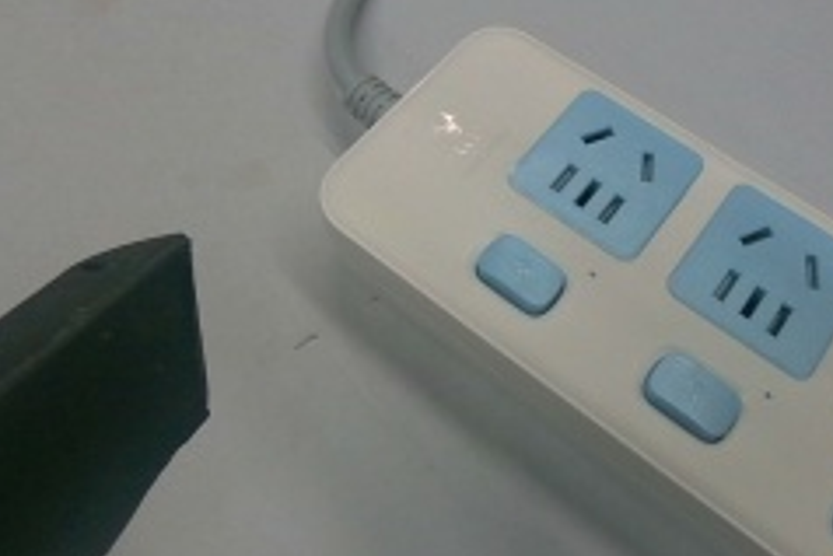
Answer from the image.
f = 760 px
I'm about to grab the small blue switch at pixel (516, 271). How wide is it in cm? Answer in JSON.

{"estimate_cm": 1.2}

Longest side of the small blue switch at pixel (516, 271) — how long in cm? Answer in JSON.

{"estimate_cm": 1.8}

